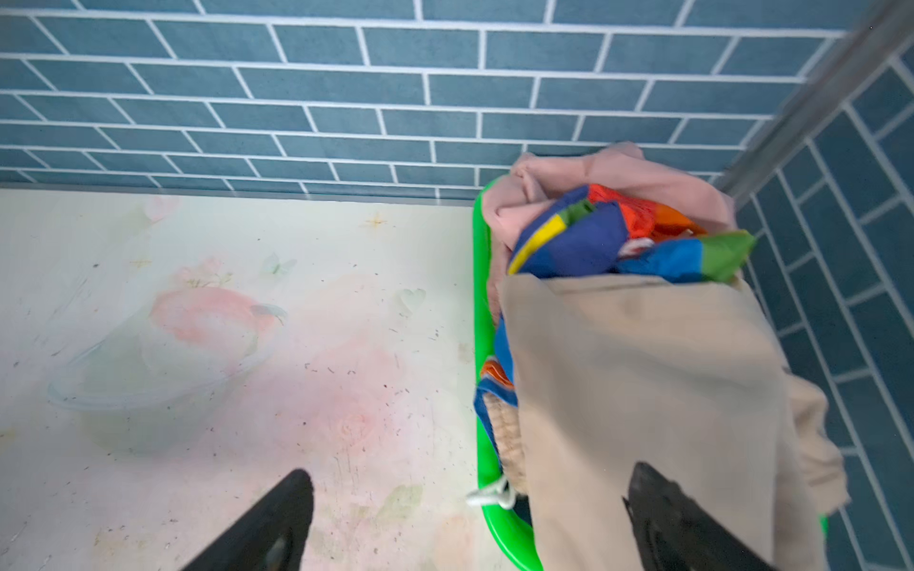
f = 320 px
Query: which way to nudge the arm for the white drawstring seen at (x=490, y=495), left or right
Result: right
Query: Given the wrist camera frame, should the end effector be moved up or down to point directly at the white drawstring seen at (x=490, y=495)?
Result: down
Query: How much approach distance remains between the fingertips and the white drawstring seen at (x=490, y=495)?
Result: 8.7 centimetres
